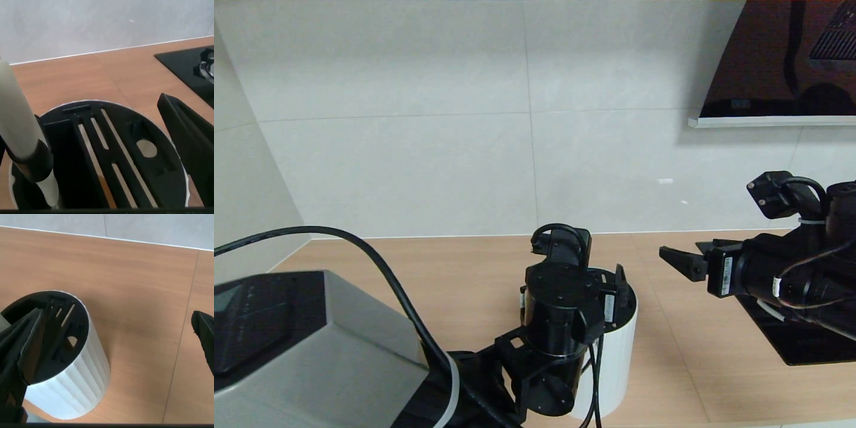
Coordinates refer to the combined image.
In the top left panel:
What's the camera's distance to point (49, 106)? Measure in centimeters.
~46.5 centimeters

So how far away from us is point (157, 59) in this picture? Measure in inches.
~24.8 inches

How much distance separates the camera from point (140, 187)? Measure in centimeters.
~15.5 centimeters

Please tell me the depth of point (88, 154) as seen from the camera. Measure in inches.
~6.5 inches

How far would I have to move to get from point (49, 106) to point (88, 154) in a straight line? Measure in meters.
~0.329 meters

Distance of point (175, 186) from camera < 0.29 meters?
Yep

